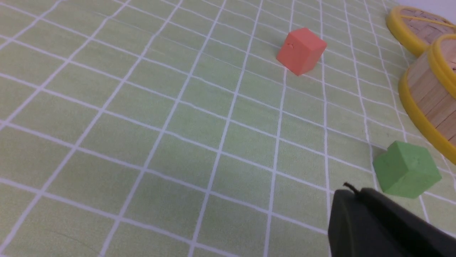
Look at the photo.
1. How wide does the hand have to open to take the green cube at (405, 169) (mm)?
Just about 54 millimeters.
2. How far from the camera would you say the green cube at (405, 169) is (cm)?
27.3 centimeters, roughly.
